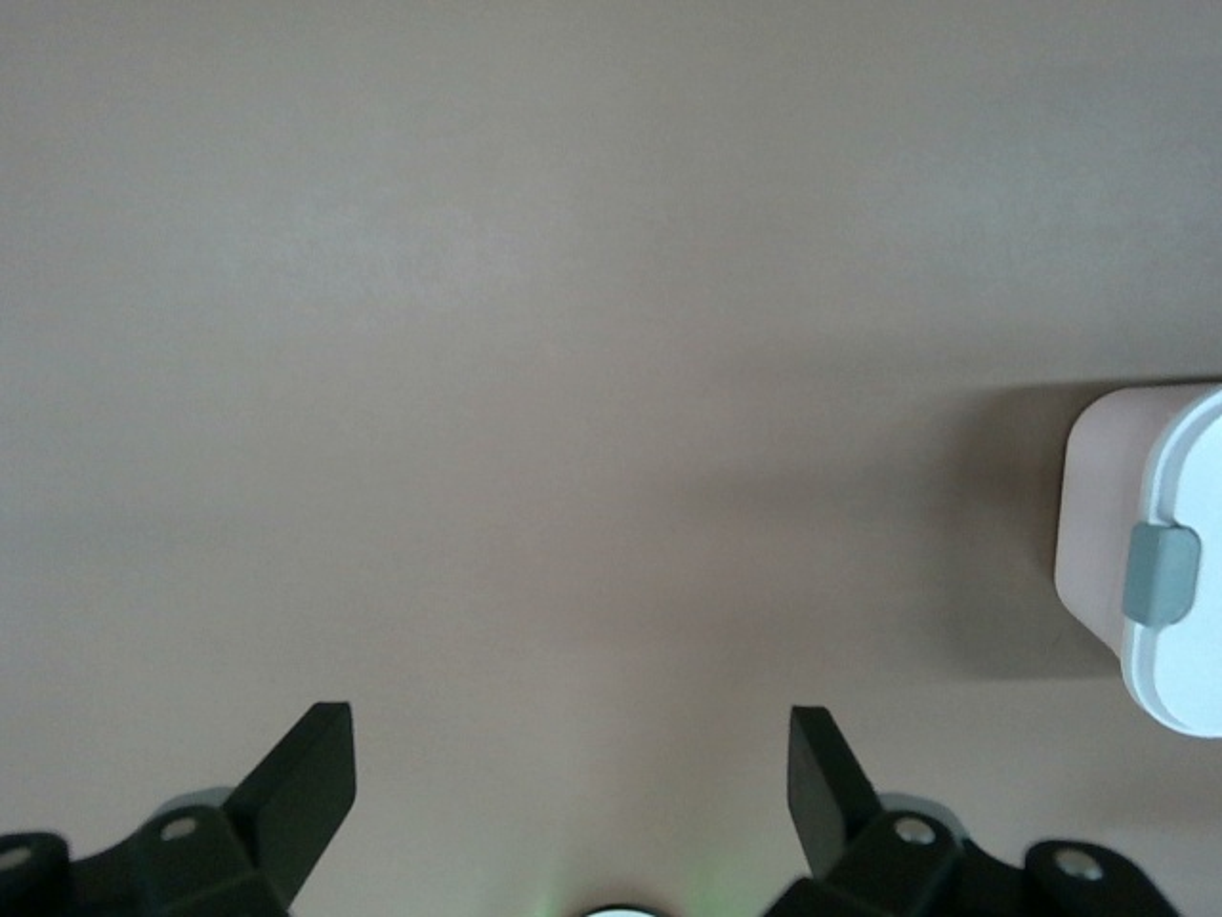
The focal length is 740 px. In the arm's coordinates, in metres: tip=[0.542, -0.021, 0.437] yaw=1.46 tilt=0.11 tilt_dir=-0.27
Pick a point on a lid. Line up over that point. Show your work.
Lid: pixel (1173, 583)
Where the gripper would land: (612, 441)
Error right in the image ≈ 0.344 m
Error up in the image ≈ -0.069 m
Image right, in the arm's axes = (cos(yaw), sin(yaw)) = (cos(1.46), sin(1.46)) = (0.111, 0.994)
Image up, in the arm's axes = (-sin(yaw), cos(yaw)) = (-0.994, 0.111)
Move = error right × image right + error up × image up = 0.344 × (0.111, 0.994) + (-0.069) × (-0.994, 0.111) = (0.107, 0.334) m
Goal = tip + move = (0.542, -0.021) + (0.107, 0.334) = (0.649, 0.313) m
Distance to move = √(0.107² + 0.334²) = 0.351 m
Lined up to begin with (within 0.02 m)? 0.351 ≥ 0.02, so no
